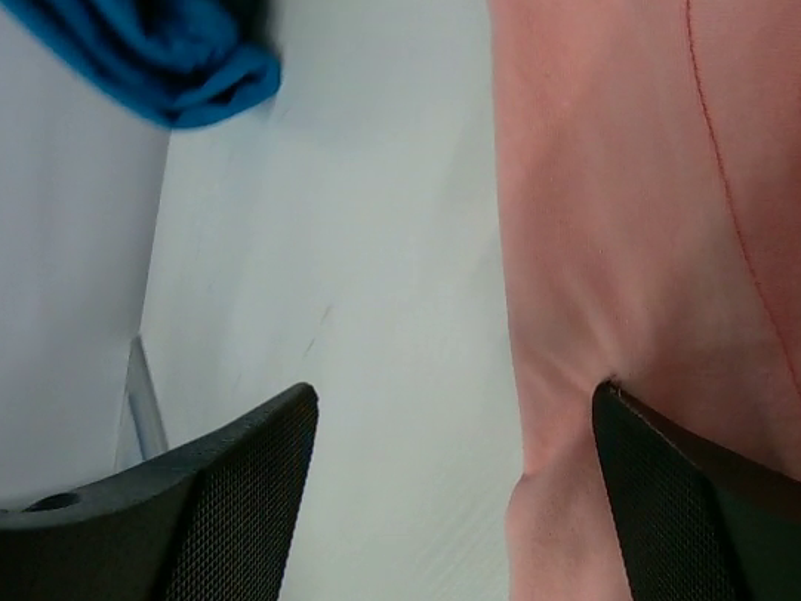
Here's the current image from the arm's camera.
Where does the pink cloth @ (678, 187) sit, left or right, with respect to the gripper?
right
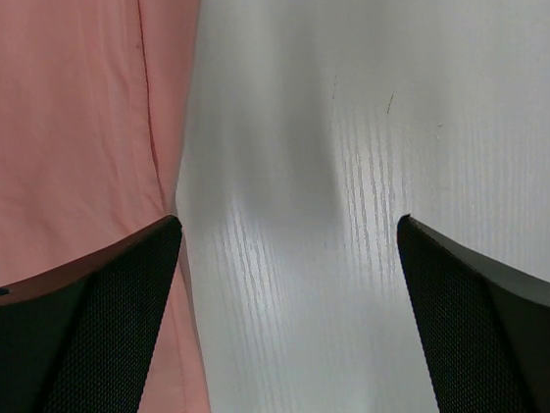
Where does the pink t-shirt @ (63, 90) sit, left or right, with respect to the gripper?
left
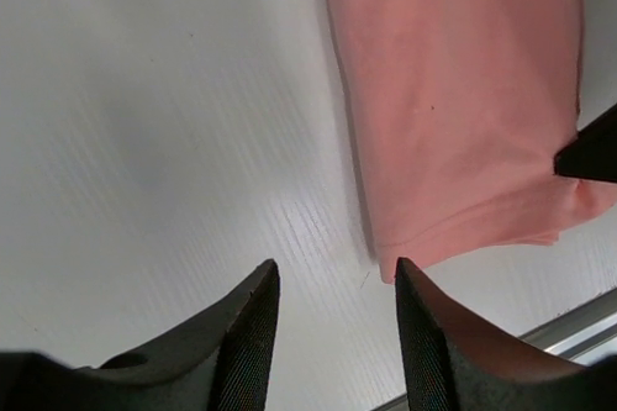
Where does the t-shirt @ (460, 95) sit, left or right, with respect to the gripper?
right
